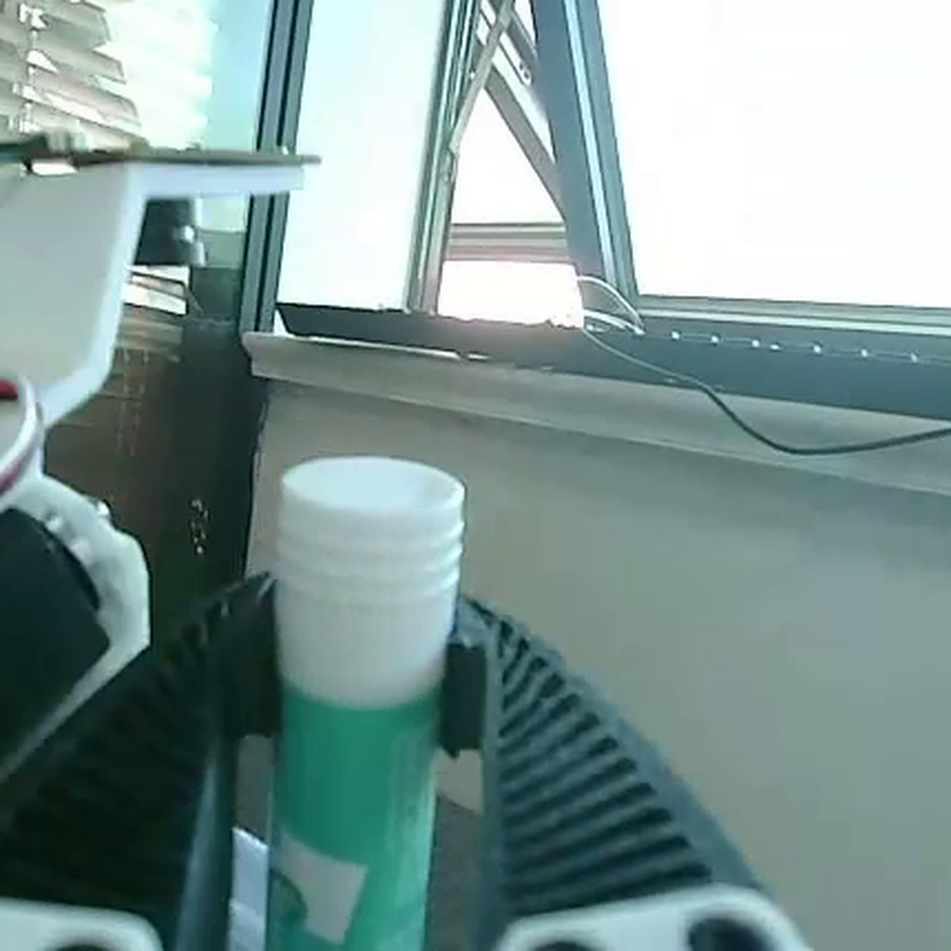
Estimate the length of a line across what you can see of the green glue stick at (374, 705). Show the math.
True span ≈ 1.7 cm
Endpoints: (284, 703), (436, 707)
Span in pixels = √((436 - 284)² + (707 - 703)²) = 152 px
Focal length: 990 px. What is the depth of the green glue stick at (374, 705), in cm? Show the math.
Depth = focal length · true span / span in pixels = 990 · 1.7 / 152 = 11.1 cm
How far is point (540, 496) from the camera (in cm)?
53.1
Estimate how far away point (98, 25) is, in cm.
67.9
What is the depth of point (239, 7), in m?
0.732
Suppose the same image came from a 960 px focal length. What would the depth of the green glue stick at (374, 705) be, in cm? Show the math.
Depth = focal length · true span / span in pixels = 960 · 1.7 / 152 = 10.7 cm
